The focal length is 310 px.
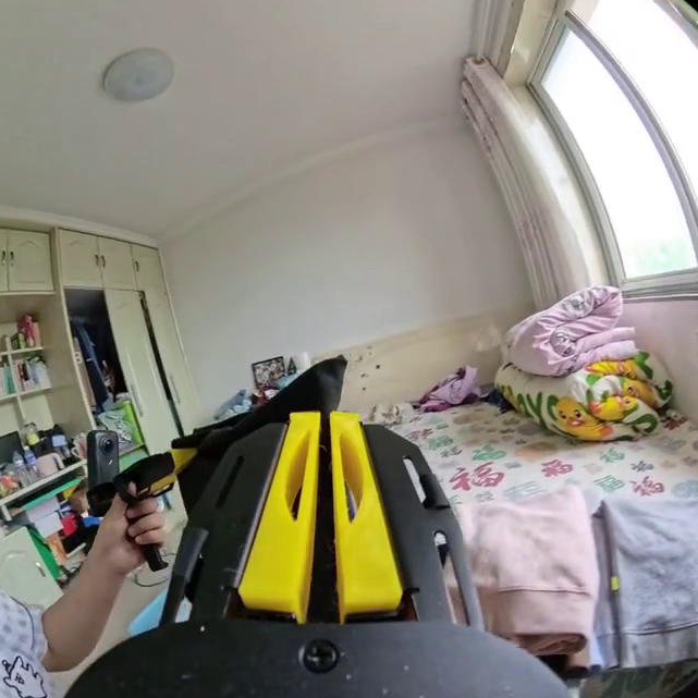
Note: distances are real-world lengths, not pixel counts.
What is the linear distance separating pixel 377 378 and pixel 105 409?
7.717ft

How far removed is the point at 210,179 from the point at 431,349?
2.482 meters

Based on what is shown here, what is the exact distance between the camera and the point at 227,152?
2208mm

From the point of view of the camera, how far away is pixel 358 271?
2692 mm

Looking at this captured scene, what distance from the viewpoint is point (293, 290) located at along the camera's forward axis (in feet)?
9.203

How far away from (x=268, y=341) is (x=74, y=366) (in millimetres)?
1726

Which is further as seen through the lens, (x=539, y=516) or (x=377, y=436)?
(x=539, y=516)

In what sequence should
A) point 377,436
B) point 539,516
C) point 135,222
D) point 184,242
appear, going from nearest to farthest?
point 377,436
point 539,516
point 135,222
point 184,242

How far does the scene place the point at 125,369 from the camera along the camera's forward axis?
7.353 ft

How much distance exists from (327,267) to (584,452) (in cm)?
235.9

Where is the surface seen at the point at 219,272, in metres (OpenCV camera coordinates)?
(-1.283, -0.815, 2.933)

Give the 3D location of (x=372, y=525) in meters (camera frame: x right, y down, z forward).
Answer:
(0.007, 0.043, 0.066)

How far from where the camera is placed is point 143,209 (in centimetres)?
238.9

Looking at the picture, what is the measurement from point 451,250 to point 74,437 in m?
3.479

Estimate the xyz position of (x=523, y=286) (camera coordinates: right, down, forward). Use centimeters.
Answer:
(148.3, -58.3, 243.1)

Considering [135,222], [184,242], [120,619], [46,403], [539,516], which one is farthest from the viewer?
[184,242]

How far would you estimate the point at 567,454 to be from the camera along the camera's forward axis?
1.036 metres

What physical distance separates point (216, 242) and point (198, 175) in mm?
746

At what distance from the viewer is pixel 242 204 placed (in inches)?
112.61

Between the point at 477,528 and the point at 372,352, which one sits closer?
the point at 477,528

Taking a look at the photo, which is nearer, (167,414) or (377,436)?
(377,436)

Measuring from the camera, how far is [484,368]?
249.2 cm

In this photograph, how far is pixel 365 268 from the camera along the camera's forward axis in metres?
2.677
